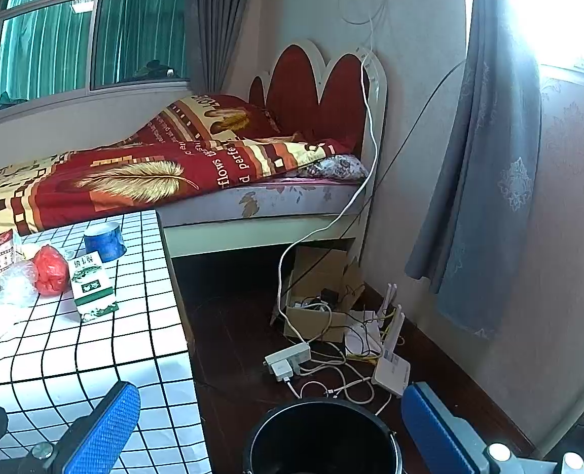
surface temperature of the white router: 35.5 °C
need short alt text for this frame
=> Bedroom with bed, tiled-pattern table and tangled cables
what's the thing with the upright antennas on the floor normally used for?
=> Providing Wi-Fi internet
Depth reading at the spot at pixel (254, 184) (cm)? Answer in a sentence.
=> The spot at pixel (254, 184) has a depth from the camera of 90.4 cm.
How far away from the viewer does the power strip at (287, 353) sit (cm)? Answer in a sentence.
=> The camera is separated from the power strip at (287, 353) by 82.9 cm.
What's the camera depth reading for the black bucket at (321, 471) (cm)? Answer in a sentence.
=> Seen from the camera, the black bucket at (321, 471) lies at a depth of 50.4 cm.
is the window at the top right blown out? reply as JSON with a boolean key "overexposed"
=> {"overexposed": true}
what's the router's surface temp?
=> The router's surface temperature is 35.5 °C.
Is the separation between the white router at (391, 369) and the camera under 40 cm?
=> No
